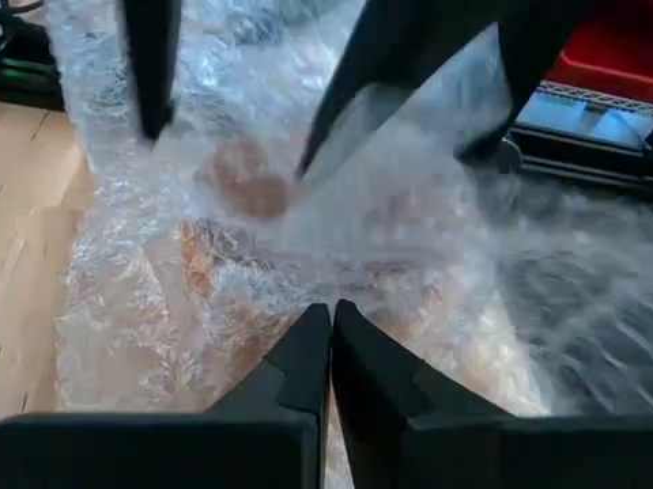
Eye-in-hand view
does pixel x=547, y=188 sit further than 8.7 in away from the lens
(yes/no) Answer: yes
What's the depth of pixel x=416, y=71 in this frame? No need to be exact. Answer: It's roughly 10 cm from the lens.
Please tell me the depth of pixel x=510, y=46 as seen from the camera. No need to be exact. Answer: Roughly 28 cm.
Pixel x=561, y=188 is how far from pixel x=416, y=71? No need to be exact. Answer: It's about 35 cm.
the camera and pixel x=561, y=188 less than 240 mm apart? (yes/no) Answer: no
